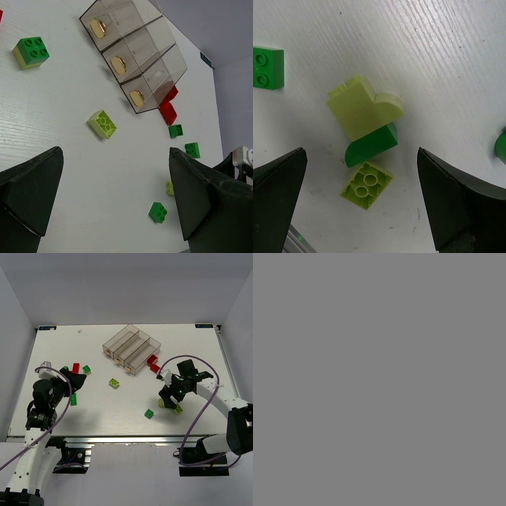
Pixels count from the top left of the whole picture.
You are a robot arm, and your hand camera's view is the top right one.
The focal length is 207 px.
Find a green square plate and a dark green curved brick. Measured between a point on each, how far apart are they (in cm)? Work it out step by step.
Green square plate: at (258, 66), depth ≈ 16.2 cm
Dark green curved brick: at (373, 147), depth ≈ 16.7 cm
Difference across the image ≈ 11.1 cm
Depth difference = 16.7 − 16.2 = 0.5 cm
Total distance = √(difference across the image² + depth difference²) = √(11.1² + 0.5²) = 11.1 cm
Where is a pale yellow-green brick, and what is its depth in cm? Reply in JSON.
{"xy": [361, 106], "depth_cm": 15.3}
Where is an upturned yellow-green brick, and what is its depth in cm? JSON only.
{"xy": [366, 185], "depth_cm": 19.3}
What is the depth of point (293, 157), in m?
0.125
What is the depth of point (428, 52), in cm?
16.5
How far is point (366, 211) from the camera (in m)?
0.231
